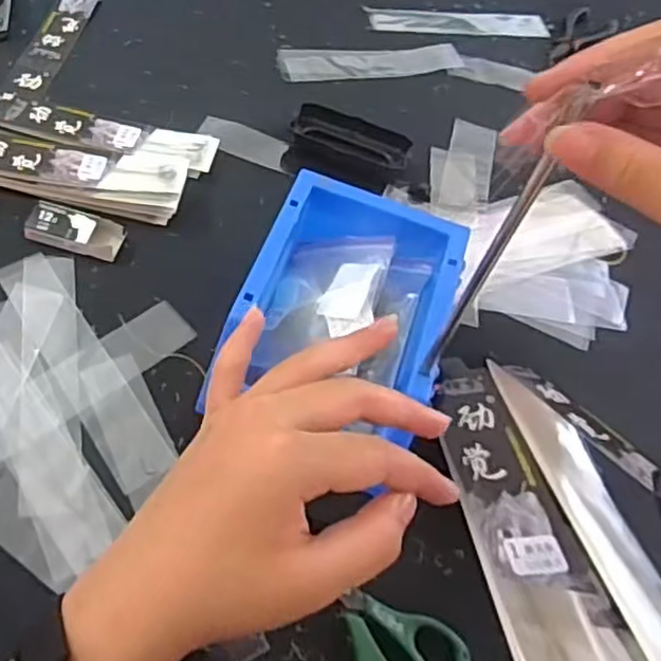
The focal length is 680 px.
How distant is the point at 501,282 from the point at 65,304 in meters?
0.349

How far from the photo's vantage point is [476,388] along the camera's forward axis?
52.1 centimetres

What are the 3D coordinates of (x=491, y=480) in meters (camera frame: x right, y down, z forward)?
(0.088, 0.085, 0.484)

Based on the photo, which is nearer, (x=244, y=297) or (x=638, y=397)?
(x=244, y=297)

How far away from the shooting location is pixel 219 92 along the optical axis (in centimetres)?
65.6

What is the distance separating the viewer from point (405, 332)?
1.611ft

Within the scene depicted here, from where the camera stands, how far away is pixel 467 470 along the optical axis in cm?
48.7

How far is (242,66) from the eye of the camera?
26.96 inches

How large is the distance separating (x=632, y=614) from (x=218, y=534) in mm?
293

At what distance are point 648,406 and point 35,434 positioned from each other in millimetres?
431

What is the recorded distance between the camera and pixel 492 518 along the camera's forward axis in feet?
1.533

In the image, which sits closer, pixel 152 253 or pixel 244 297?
pixel 244 297

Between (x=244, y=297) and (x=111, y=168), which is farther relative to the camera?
(x=111, y=168)

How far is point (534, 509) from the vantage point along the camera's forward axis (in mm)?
472

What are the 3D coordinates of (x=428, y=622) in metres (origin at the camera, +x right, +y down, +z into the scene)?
(0.044, 0.156, 0.444)

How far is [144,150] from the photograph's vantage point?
572 millimetres

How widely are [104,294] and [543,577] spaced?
324 mm

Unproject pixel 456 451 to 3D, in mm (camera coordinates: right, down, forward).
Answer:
(71, 71, 497)

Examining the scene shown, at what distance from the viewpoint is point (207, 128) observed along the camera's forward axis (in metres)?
0.627

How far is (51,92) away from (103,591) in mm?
498

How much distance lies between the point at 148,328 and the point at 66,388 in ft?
0.245
